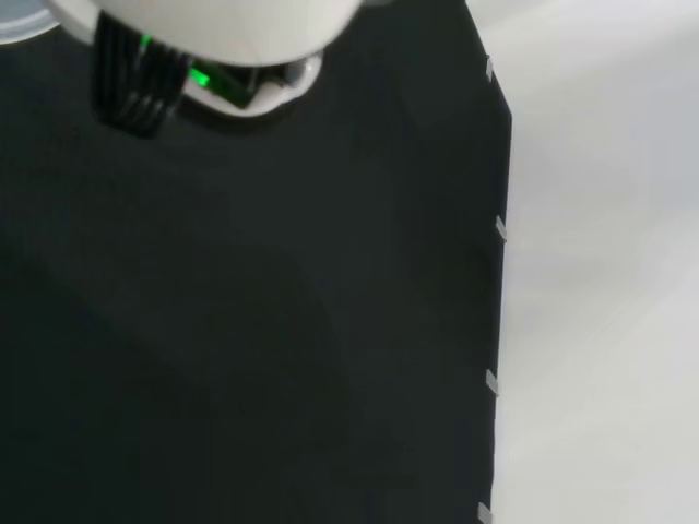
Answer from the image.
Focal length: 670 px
**depth of point [483, 312]
A: 35 in B: 68 in C: 9 in D: 18 in**
A

**distance from camera to point [42, 90]?
A: 29 in B: 3 in C: 13 in D: 6 in**
C

**Find the distance between point [425, 403] and the camera.
A: 3 in B: 13 in C: 27 in D: 6 in**
C

**Estimate the distance between the camera and point [169, 480].
A: 8 in B: 15 in**
B

**Along the viewing direction, how far away is point [253, 137]?
A: 19 in B: 12 in**
A

**checking depth order, point [284, 114] or point [80, 438] nearer the camera?
A: point [284, 114] B: point [80, 438]**
B

**I want to know how far point [425, 403] is from point [483, 312].
A: 16 in B: 46 in C: 27 in D: 9 in**
D

